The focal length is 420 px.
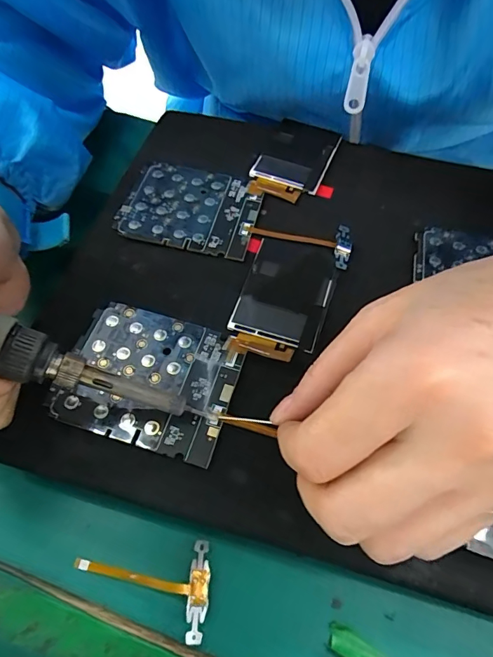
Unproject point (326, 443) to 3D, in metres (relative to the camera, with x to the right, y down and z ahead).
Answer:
(0.024, 0.034, 0.125)

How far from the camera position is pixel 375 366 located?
124 millimetres

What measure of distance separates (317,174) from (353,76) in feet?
0.19

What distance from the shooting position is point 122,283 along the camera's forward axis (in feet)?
0.75

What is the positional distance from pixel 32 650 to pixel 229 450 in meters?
0.10

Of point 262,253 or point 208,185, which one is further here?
point 208,185

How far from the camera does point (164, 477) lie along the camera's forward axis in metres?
0.17

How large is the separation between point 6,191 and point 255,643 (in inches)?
9.44

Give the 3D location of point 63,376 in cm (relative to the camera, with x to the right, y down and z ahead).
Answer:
(-6.7, 1.8, 15.5)

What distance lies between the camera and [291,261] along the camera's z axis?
22.8 centimetres

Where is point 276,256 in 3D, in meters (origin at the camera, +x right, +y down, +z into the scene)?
(0.016, -0.039, 0.230)

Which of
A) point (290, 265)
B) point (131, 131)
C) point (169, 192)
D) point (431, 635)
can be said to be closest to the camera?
point (431, 635)

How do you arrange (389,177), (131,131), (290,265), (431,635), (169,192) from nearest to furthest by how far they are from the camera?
(431,635) < (290,265) < (169,192) < (389,177) < (131,131)

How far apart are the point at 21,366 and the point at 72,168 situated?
146 millimetres

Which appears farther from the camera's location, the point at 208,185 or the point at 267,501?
the point at 208,185

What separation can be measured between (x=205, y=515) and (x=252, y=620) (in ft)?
0.16

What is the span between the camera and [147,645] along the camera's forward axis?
150 millimetres

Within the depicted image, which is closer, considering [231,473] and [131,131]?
[231,473]

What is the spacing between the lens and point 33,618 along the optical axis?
0.501 feet

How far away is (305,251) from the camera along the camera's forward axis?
232 millimetres

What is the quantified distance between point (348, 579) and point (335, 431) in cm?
9.4

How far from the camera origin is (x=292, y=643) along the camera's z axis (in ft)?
0.55

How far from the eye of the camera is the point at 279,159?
0.27m
